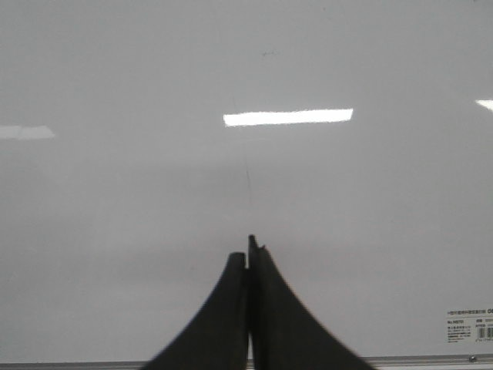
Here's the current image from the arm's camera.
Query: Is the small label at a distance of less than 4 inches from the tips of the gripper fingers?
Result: No
